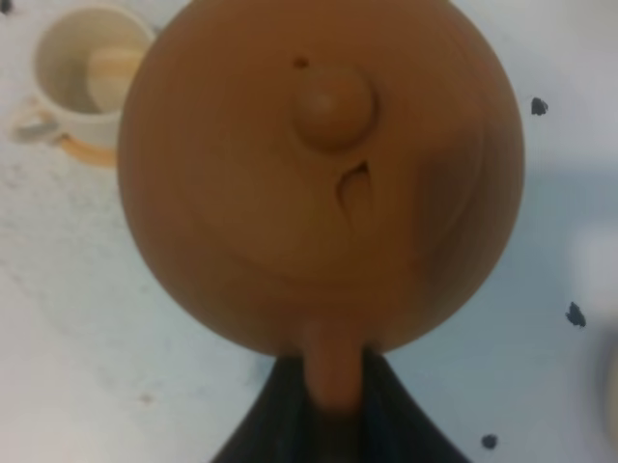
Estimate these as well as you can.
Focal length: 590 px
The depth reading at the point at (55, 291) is 26.4 cm.
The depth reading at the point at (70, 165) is 27.5 cm.
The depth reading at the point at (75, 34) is 25.5 cm.
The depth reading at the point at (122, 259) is 27.0 cm.
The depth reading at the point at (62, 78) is 25.8 cm.
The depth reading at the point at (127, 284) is 26.8 cm.
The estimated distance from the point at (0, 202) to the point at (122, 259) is 6.0 cm.
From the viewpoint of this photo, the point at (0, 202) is 26.9 cm away.
